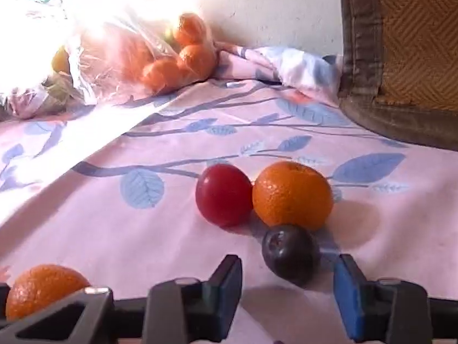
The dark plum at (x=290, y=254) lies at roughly 160 mm from the camera.
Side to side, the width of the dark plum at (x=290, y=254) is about 26 mm.
